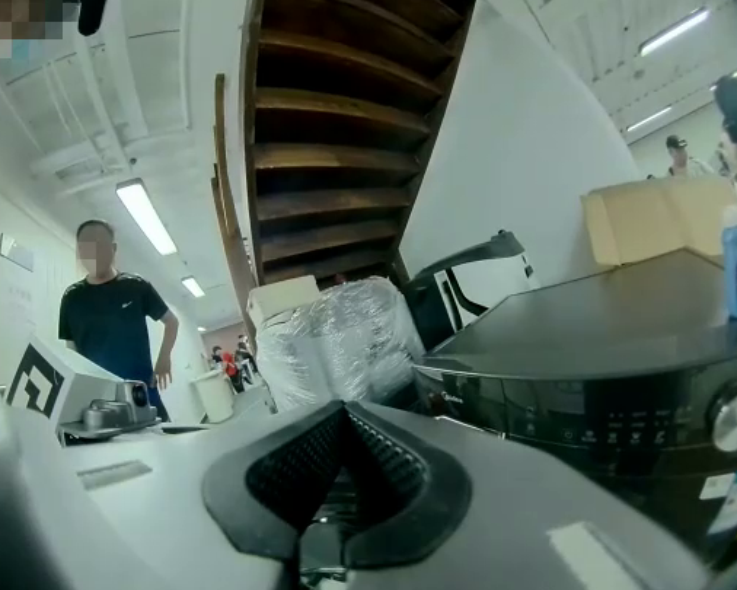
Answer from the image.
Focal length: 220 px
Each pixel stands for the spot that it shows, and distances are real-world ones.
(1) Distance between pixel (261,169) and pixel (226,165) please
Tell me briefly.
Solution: About 449 millimeters.
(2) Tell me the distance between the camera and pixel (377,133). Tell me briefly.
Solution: It's about 1116 millimeters away.
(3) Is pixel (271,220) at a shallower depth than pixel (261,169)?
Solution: No
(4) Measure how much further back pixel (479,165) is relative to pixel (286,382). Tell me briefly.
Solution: The gap is 475 millimeters.
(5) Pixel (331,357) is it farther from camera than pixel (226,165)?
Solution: No
